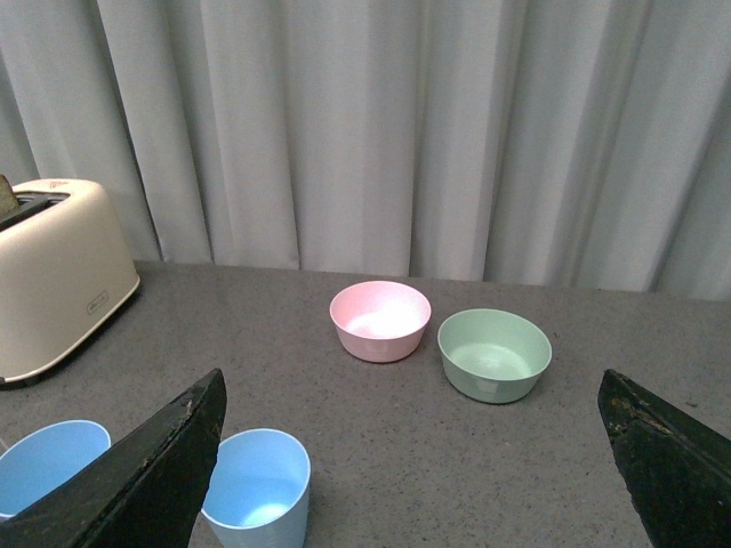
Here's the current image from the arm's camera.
1. Let's figure out how wide the round pale green plastic bowl near column 496, row 354 is. Round it. Write numbers in words.
Eleven centimetres
2. Let's figure out how wide the round pink plastic bowl near column 379, row 316 is. Round it. Write numbers in words.
Eleven centimetres
